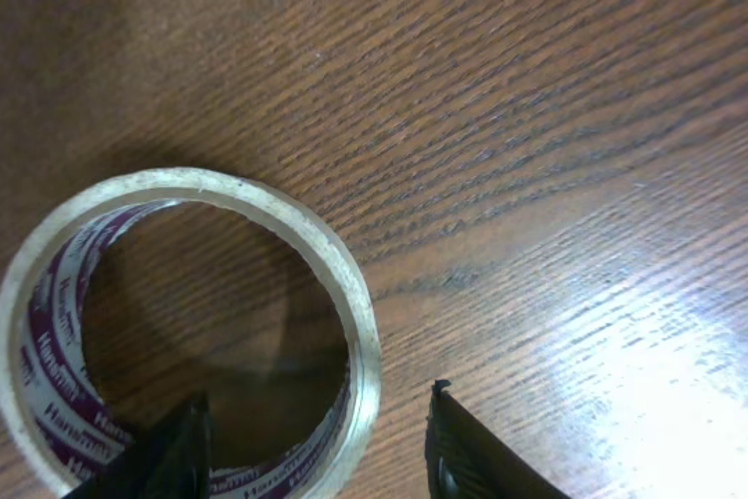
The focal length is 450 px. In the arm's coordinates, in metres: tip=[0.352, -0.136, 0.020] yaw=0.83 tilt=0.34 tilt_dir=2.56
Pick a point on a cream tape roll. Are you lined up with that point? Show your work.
Cream tape roll: at (69, 438)
Spot straight below the gripper: (326, 364)
Offset right in the picture: about -0.065 m
Offset up in the picture: about -0.016 m
Picture right, in the arm's axes = (cos(yaw), sin(yaw)) = (cos(0.83), sin(0.83)) = (0.675, 0.738)
Picture up, in the arm's axes = (-sin(yaw), cos(yaw)) = (-0.738, 0.675)
Move = offset right * picture right + offset up * picture up = -0.065 * (0.675, 0.738) + (-0.016) * (-0.738, 0.675) = (-0.032, -0.059) m
Target = tip + move = (0.352, -0.136) + (-0.032, -0.059) = (0.320, -0.195) m
Length of the move = sqrt((-0.032)^2 + (-0.059)^2) = 0.067 m
Lined up (within 0.02 m)? 0.067 >= 0.02, so no
